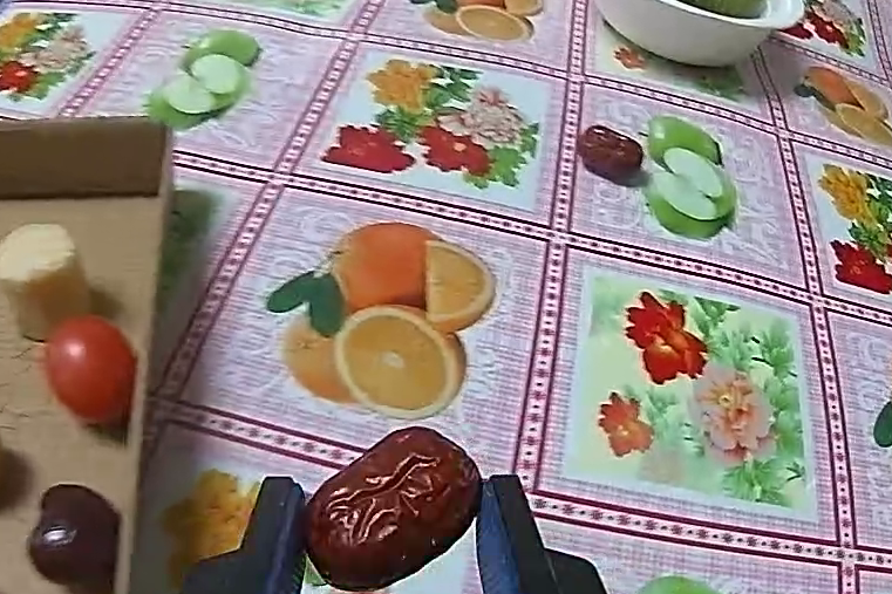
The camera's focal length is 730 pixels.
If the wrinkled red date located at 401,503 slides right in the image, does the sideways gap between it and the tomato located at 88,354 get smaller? No
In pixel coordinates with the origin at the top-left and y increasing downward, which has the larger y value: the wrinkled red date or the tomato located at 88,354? The wrinkled red date
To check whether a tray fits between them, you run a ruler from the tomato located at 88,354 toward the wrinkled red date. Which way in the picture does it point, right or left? Right
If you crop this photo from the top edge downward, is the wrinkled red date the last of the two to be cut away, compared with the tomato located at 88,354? Yes
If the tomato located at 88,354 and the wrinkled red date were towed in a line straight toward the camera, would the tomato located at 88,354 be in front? No
